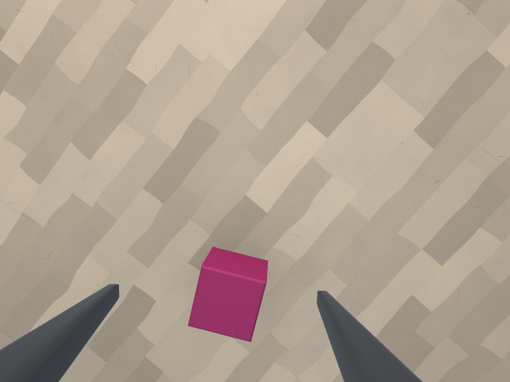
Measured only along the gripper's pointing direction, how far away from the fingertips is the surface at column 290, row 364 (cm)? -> About 3.8 cm.
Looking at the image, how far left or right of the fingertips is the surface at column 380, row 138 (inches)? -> Right 2.9 in.
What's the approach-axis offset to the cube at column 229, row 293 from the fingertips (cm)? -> About 1.3 cm.
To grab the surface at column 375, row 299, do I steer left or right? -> Right.
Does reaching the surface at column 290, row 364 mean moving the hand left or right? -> Right.
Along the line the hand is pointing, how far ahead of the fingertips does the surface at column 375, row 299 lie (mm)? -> About 36 mm.
